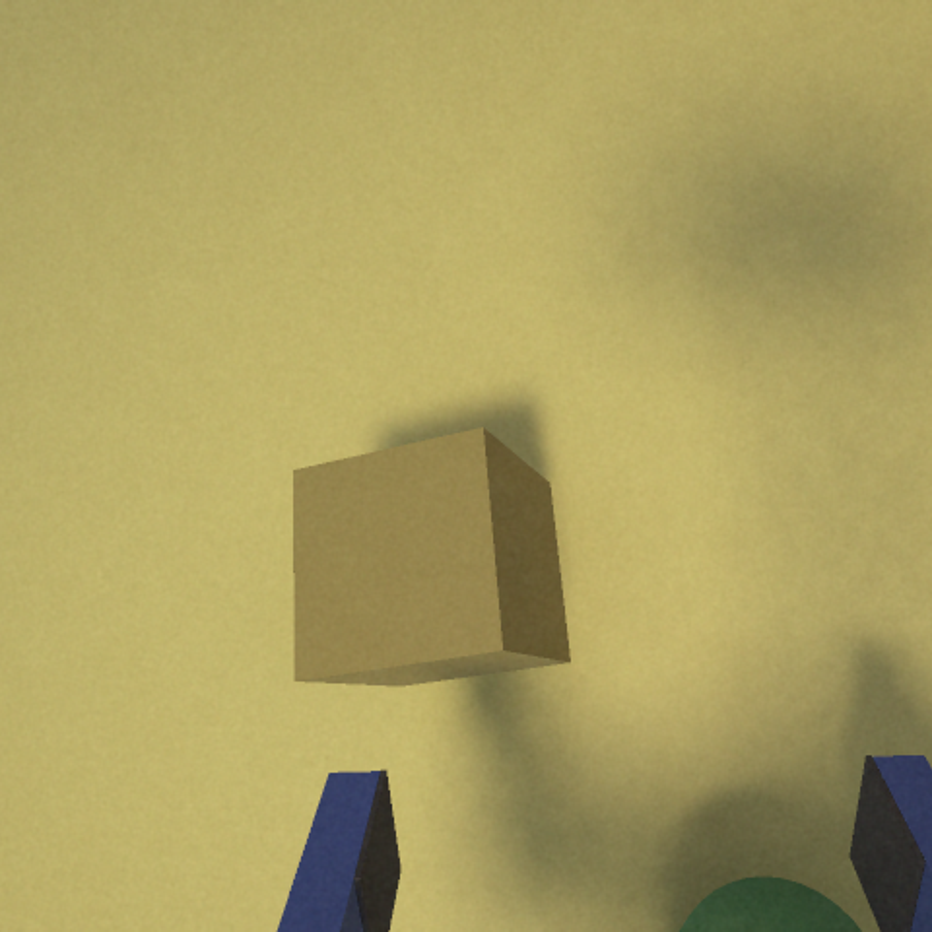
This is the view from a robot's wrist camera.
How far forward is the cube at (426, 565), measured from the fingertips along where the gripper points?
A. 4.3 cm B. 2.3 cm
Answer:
A.
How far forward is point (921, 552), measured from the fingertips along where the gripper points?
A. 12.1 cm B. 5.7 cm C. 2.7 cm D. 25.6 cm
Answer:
B.
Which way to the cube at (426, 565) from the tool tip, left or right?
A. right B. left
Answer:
B.
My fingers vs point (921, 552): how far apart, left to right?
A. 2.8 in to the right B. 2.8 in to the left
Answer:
A.
